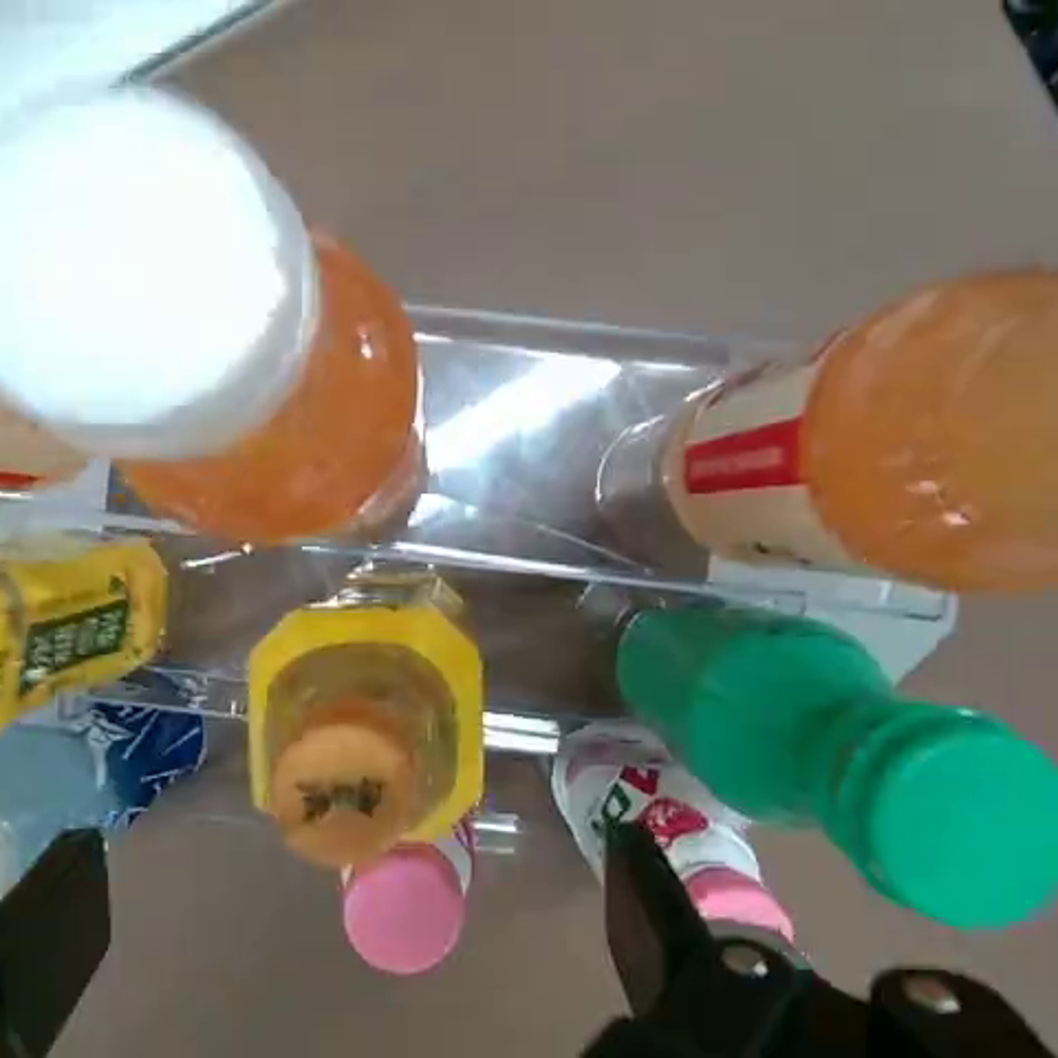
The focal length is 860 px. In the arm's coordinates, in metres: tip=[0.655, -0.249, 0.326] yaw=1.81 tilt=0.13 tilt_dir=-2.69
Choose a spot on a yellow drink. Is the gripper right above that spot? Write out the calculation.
Yellow drink: at (358, 737)
Going straight down, the gripper lands at: (367, 819)
Offset right in the image ≈ -0.003 m
Offset up in the image ≈ 0.015 m
Image right, in the arm's axes = (cos(yaw), sin(yaw)) = (cos(1.81), sin(1.81)) = (-0.237, 0.972)
Image up, in the arm's axes = (-sin(yaw), cos(yaw)) = (-0.972, -0.237)
Move = offset right × image right + offset up × image up = -0.003 × (-0.237, 0.972) + 0.015 × (-0.972, -0.237) = (-0.014, -0.006) m
Goal = tip + move = (0.655, -0.249) + (-0.014, -0.006) = (0.641, -0.255) m
Length of the move = √((-0.014)² + (-0.006)²) = 0.015 m
Lined up (within 0.02 m)? 0.015 < 0.02, so yes
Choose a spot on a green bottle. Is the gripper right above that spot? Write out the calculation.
Green bottle: at (851, 750)
Going straight down, the gripper lands at: (367, 819)
Offset right in the image ≈ 0.106 m
Offset up in the image ≈ 0.005 m
Image right, in the arm's axes = (cos(yaw), sin(yaw)) = (cos(1.81), sin(1.81)) = (-0.237, 0.972)
Image up, in the arm's axes = (-sin(yaw), cos(yaw)) = (-0.972, -0.237)
Move = offset right × image right + offset up × image up = 0.106 × (-0.237, 0.972) + 0.005 × (-0.972, -0.237) = (-0.030, 0.102) m
Goal = tip + move = (0.655, -0.249) + (-0.030, 0.102) = (0.625, -0.147) m
Length of the move = √((-0.030)² + 0.102²) = 0.106 m
Lined up (within 0.02 m)? 0.106 ≥ 0.02, so no
